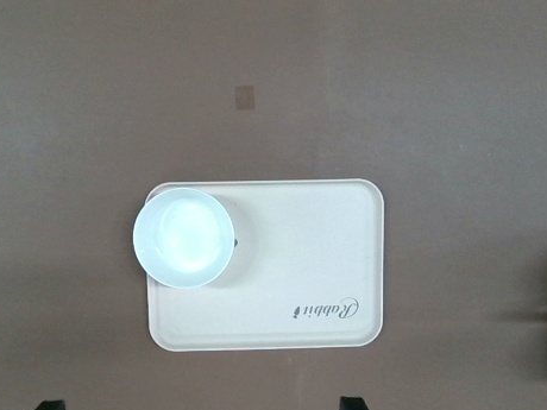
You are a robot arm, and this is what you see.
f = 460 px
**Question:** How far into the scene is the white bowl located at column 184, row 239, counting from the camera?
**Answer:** Looks like 0.571 metres.

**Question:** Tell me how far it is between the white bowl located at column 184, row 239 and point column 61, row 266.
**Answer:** I get 0.168 metres.

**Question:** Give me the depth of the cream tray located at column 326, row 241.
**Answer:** Close to 0.606 metres.

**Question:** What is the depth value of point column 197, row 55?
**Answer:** 0.583 metres from the camera.

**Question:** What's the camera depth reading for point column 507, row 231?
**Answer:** The camera is 0.632 metres from point column 507, row 231.

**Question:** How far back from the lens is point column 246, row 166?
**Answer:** Maybe 0.594 metres.

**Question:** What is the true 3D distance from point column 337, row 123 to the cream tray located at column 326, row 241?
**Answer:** Best guess: 0.153 metres.

